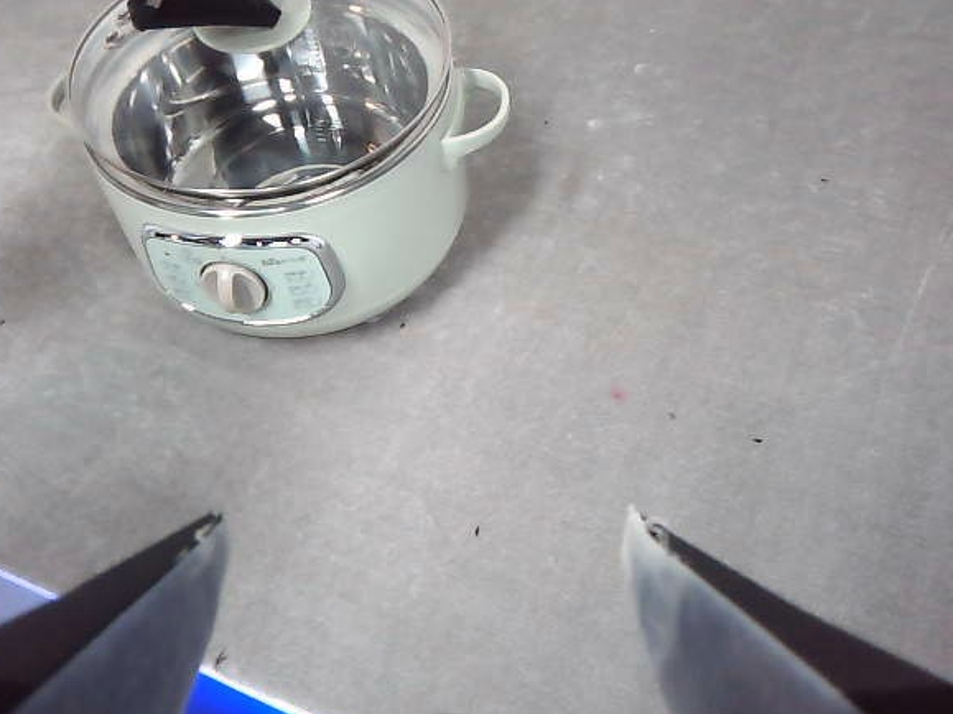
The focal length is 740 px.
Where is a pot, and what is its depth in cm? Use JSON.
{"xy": [278, 162], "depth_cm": 57.9}
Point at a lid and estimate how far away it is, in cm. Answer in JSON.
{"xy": [186, 112], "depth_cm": 53.1}
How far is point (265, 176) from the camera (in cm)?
57.9
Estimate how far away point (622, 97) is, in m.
0.64
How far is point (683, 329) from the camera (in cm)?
51.1
